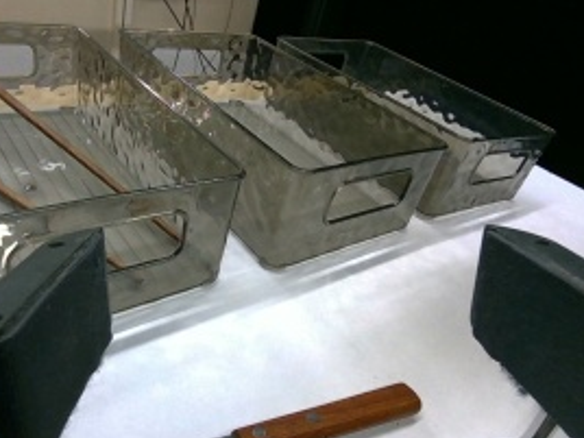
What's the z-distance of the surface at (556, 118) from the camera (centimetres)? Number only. 93.2
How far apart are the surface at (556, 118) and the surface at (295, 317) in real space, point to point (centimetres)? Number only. 85.6
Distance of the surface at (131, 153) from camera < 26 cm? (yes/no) No
